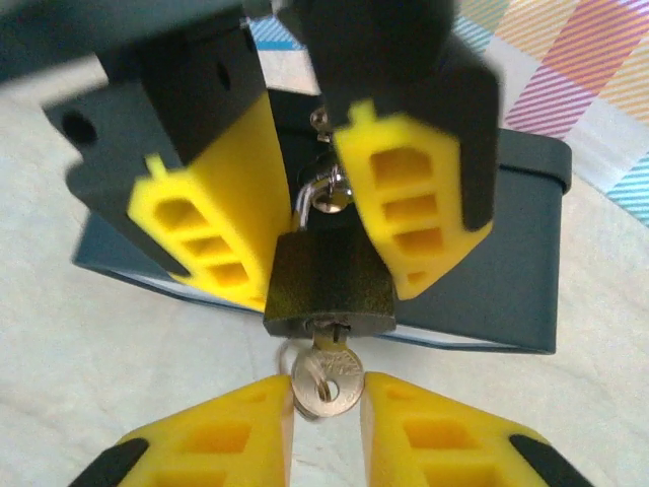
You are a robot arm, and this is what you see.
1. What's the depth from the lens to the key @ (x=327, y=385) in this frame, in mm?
92
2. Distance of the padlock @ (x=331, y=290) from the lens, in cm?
9.5
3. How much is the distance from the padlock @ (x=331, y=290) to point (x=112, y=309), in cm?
18.9
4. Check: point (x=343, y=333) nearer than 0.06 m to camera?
No
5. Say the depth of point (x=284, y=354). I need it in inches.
9.4
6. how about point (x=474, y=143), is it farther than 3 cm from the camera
Yes
